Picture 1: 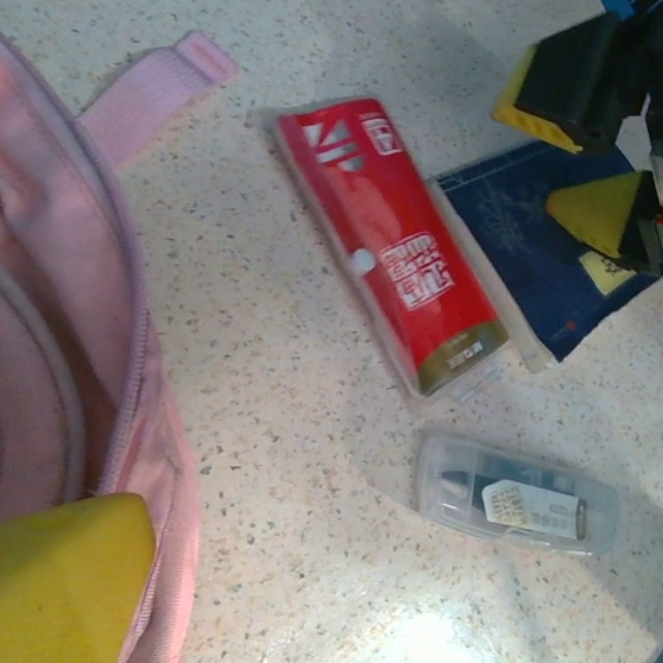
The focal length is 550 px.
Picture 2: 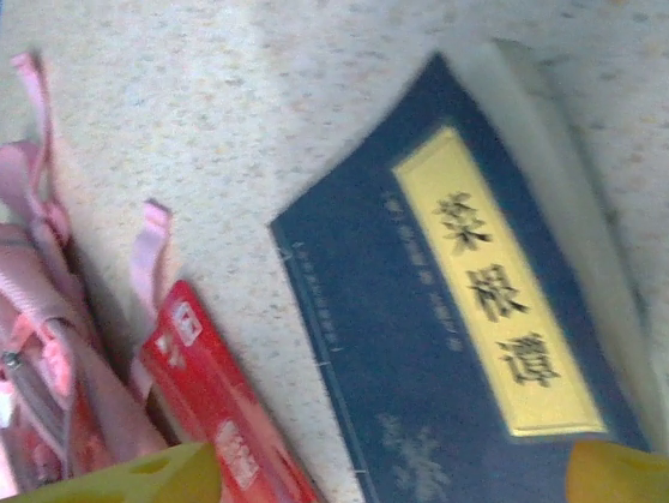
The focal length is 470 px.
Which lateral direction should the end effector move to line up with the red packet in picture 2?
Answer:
Left.
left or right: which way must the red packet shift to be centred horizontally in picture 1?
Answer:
Left.
